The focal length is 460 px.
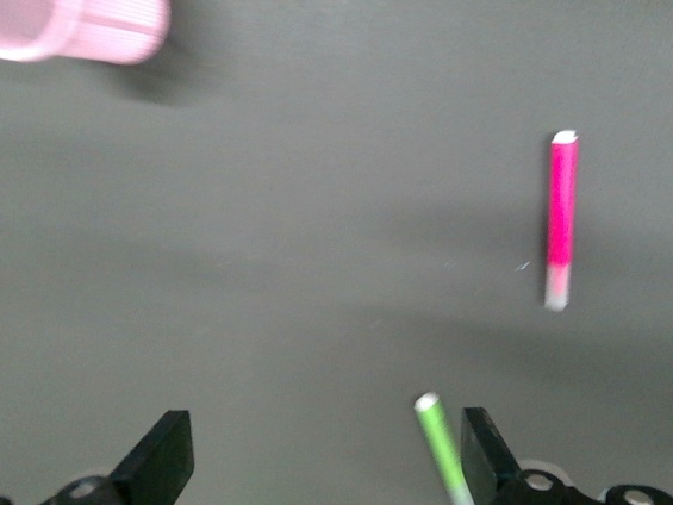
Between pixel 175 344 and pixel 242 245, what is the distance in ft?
0.409

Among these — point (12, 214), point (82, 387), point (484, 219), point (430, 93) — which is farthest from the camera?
point (82, 387)

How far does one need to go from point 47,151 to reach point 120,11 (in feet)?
0.531

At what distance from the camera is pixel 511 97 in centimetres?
32.0

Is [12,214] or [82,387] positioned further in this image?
[82,387]

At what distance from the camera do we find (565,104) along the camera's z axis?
315 millimetres

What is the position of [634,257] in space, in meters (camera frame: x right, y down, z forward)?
(0.227, 0.004, 0.339)

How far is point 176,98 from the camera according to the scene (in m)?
0.361

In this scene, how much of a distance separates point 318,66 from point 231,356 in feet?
0.863

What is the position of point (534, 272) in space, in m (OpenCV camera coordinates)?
(0.156, 0.016, 0.356)

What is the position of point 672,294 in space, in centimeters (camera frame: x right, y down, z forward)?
(26.0, 3.3, 34.3)

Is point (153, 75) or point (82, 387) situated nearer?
point (153, 75)

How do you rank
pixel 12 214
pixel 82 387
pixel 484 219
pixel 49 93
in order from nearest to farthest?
pixel 484 219 → pixel 49 93 → pixel 12 214 → pixel 82 387

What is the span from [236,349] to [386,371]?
139mm

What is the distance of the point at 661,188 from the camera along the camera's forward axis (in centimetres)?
32.1

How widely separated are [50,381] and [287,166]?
0.343 metres

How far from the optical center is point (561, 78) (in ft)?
1.019

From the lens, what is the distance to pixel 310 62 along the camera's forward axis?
13.22 inches

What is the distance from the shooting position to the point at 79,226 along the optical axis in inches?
16.26

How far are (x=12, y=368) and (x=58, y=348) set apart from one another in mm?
66

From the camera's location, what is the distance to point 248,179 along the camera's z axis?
37.2 centimetres

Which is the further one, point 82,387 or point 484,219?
point 82,387

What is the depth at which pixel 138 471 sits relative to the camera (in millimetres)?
116
